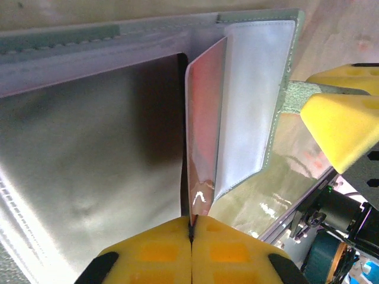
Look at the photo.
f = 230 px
With the gripper as reference, the card holder seen at column 72, row 39 sits to the left.
The distance from the fingertips to the red card seen at column 205, row 136 is 1.3 inches.
In image space, the end effector points at the card holder seen at column 72, row 39 after moving up.
